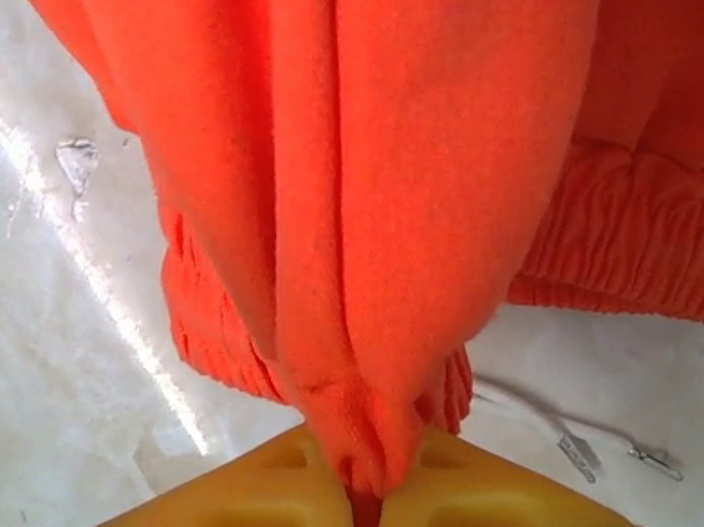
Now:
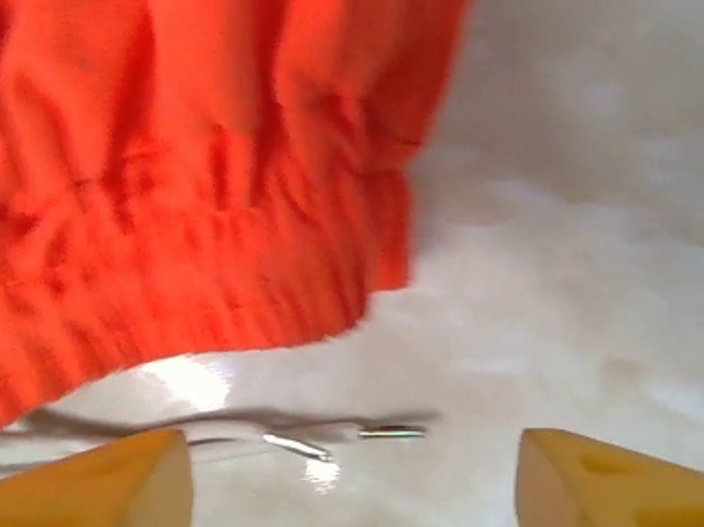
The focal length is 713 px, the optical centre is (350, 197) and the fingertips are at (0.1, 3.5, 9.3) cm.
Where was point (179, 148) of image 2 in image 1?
[680, 165]
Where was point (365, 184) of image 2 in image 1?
out of view
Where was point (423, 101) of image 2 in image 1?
out of view
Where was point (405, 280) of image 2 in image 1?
out of view
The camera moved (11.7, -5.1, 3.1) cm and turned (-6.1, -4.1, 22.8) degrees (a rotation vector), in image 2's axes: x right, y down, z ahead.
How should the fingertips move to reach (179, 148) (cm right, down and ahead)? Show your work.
In image 1: (680, 165)
Lens distortion: small
Without the rotation = (680, 165) rotated by (6.1, 4.1, -22.8) degrees = (694, -56)
Shift in x = 694 - 179 = 515 px
Pixels from centre = 694 - 350 = 344 px
Depth = (focal length * move right - pixels from centre * move ahead) / shift = (713 * 11.7 - 344 * 3.1) / 515 = (8342.1 - 1066.4) / 515 = 7275.7 / 515 = 14.1 cm
Right of the camera = (x - centre x) * depth / focal length = (179 - 350) * 14.1 / 713 = -3.4 cm
Down from the camera = (y - centre y) * depth / focal length = (148 - 197) * 14.1 / 713 = -1.0 cm
Offset = (right, down, depth) - fingertips = (-3.4, -1.0, 14.1) - (0.1, 3.5, 9.3) = (-3.5, -4.5, 4.8) cm
If I closed now, would that point be between the fingertips? no
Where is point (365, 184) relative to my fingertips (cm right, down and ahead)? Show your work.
In image 1: out of view, so can't triangulate
Depth by eye: about 14.7 cm
Right of the camera = (x - centre x) * depth / focal length = (365 - 350) * 14.7 / 713 = 0.3 cm
Down from the camera = (y - centre y) * depth / focal length = (184 - 197) * 14.7 / 713 = -0.3 cm
Offset = (right, down, depth) - fingertips = (0.3, -0.3, 14.7) - (0.1, 3.5, 9.3) = (0.2, -3.8, 5.4) cm
If I closed now, would that point be between the fingertips? no
